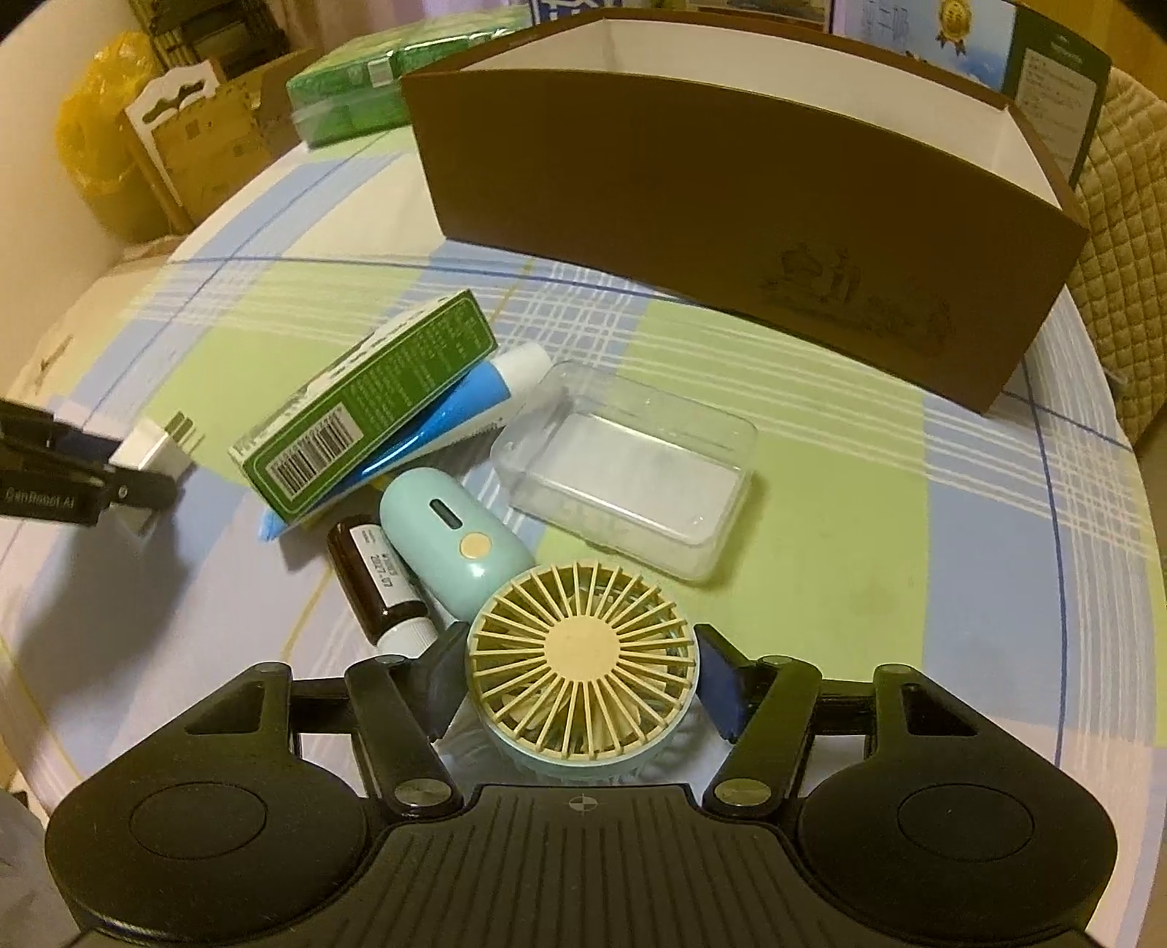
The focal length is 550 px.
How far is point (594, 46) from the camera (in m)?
0.34
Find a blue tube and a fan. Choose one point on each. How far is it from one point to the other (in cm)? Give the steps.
Blue tube: pixel (473, 398), depth ~ 21.0 cm
Fan: pixel (580, 649), depth ~ 12.7 cm
Offset in the image plane ~ 8.7 cm
Depth offset = 21.0 - 12.7 = 8.3 cm
Distance = sqrt(offset in the image plane**2 + depth offset**2) = sqrt(8.7**2 + 8.3**2) = 12.0 cm
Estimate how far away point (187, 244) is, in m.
0.41
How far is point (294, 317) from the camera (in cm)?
30.2
